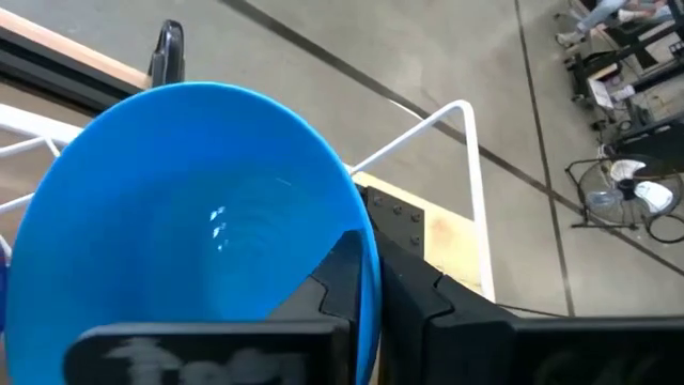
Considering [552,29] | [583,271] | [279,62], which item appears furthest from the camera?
[552,29]

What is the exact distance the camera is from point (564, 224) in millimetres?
2412

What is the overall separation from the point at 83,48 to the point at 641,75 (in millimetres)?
4441

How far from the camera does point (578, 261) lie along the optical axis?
2.350 metres

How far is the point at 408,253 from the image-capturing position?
87 mm

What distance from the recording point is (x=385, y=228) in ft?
0.891

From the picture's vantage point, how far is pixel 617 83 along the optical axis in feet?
11.247

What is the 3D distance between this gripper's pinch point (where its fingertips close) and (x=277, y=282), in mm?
56

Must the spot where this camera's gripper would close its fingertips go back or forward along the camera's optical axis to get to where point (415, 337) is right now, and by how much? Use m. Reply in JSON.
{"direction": "back", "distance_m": 0.042}

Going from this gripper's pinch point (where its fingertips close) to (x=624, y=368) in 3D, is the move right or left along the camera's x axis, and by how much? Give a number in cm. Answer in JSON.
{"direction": "right", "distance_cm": 1.9}

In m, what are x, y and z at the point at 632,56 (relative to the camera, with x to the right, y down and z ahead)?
(2.796, -1.297, 3.293)

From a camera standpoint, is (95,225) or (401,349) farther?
(95,225)

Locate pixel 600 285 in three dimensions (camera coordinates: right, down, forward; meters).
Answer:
(1.822, 0.652, 2.411)

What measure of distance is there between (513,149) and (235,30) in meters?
1.890

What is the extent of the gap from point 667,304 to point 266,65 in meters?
3.776

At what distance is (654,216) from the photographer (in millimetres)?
2527

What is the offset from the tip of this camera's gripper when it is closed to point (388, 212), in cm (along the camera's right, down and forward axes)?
(2.8, -0.2, 17.0)

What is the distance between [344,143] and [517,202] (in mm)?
1312

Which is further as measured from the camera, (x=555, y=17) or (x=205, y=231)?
(x=555, y=17)

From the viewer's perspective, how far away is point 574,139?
3011 millimetres

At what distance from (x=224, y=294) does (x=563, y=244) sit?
2680 millimetres

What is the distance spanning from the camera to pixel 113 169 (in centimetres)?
12.6

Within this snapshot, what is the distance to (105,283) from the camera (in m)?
0.132

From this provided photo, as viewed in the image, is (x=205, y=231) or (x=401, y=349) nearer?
(x=401, y=349)

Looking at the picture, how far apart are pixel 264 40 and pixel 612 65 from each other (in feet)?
11.435

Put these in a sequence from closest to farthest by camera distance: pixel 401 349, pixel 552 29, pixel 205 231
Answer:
pixel 401 349
pixel 205 231
pixel 552 29

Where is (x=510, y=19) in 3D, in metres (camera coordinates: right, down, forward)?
(1.517, -1.532, 3.073)
